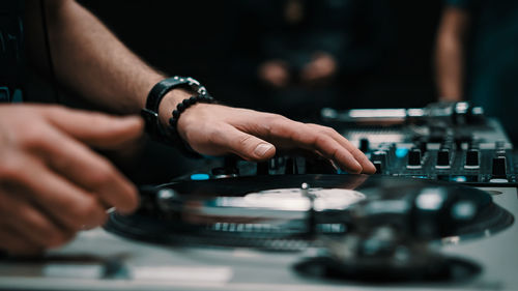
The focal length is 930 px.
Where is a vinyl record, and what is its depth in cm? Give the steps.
Pixel: (308, 209)
Edge pixels: (112, 215), (504, 209)
Size in the image = sqrt((504 - 112)^2 + (215 - 209)^2) = 392 px
Real size: about 26.9 cm
Depth = focal length * real size / size in the image = 930 * 26.9 / 392 = 63.8 cm
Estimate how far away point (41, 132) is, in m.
0.579
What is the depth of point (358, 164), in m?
0.854
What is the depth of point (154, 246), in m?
0.638
